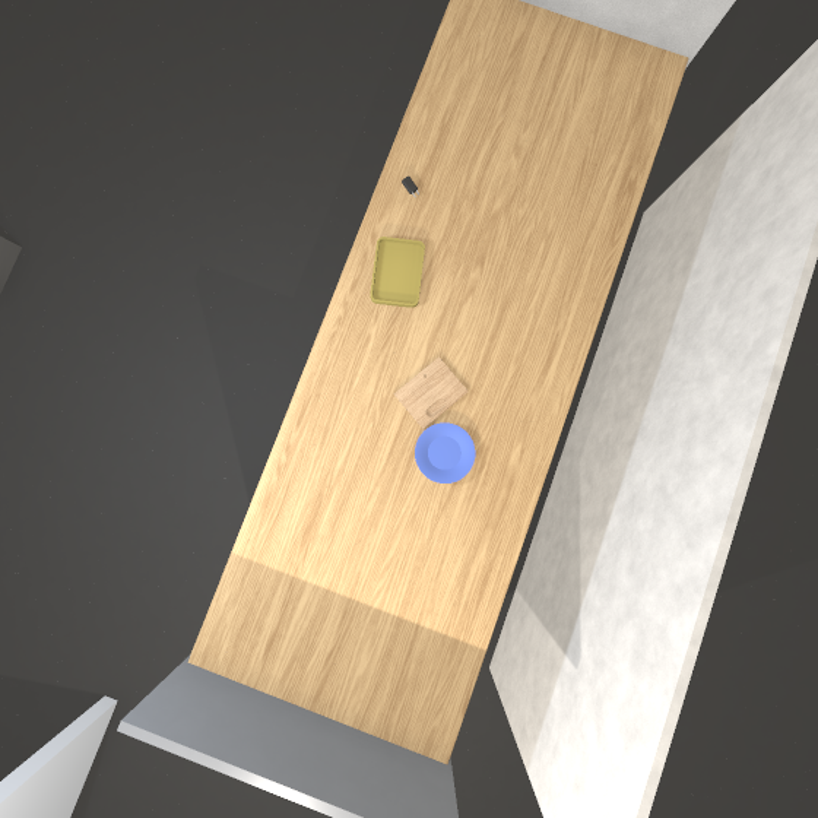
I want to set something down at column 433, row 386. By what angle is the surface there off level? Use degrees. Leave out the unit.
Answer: 1
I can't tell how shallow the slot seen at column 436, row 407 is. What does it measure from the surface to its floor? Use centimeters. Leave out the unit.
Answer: 0.6
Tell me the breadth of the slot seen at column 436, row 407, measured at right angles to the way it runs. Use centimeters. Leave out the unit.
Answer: 2.7
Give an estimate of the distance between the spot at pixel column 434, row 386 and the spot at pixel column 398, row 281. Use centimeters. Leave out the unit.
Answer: 29.6
